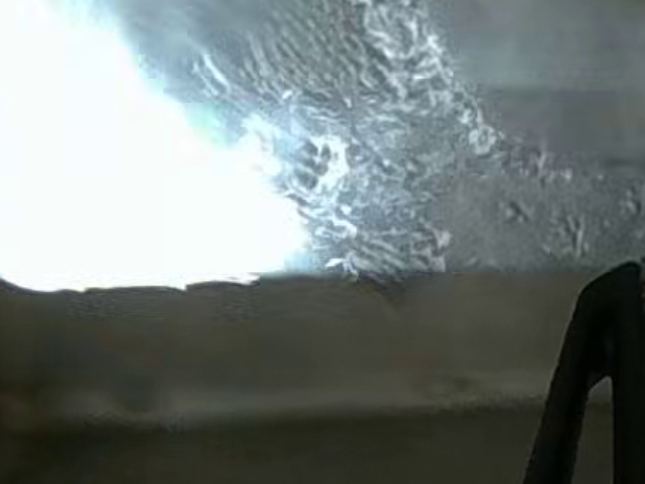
What's the distance to pixel [79, 344] from the camera position? -> 0.368 metres
Depth estimate for pixel [29, 38], please. -> 0.338 metres
In this picture, how far from the camera is pixel [290, 120]? -> 0.351 metres
I'd like the distance from the camera to pixel [30, 192]. -> 0.351 metres
need distance pixel [30, 192] to pixel [79, 344] -> 0.055 metres
Give the depth of pixel [319, 65] relative to the camera. -> 0.346 metres
